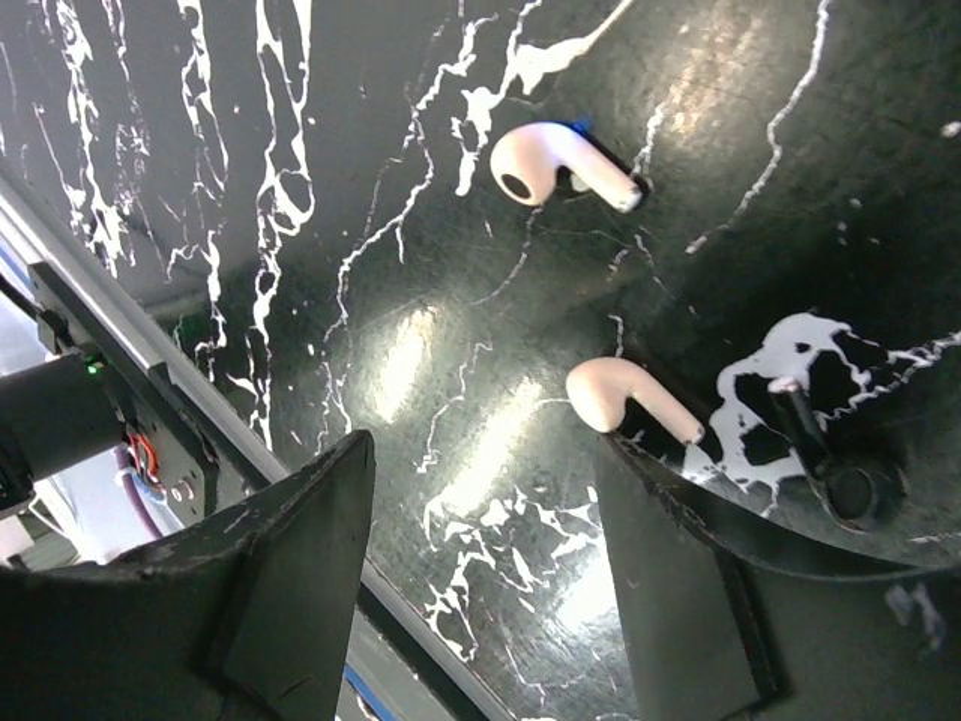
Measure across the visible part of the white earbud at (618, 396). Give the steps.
Physical span ≈ 2.7 cm
Edge pixels: (566, 389), (681, 405)
Apparent span = √((681 - 566)² + (405 - 389)²) = 116 px
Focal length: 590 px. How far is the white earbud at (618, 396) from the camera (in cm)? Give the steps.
Depth = focal length · physical span / apparent span = 590 · 2.7 / 116 = 13.7 cm
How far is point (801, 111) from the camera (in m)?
0.098
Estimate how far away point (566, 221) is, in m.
0.134
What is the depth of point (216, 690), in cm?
6.7
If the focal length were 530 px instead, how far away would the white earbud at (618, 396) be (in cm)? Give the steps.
Depth = focal length · physical span / apparent span = 530 · 2.7 / 116 = 12.3 cm
